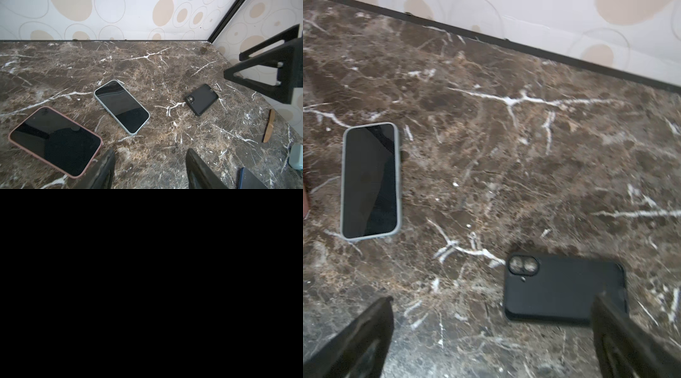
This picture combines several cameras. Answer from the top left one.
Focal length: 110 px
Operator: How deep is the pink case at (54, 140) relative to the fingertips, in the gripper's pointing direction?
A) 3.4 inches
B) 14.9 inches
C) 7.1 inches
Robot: A)
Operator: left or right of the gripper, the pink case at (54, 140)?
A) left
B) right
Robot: A)
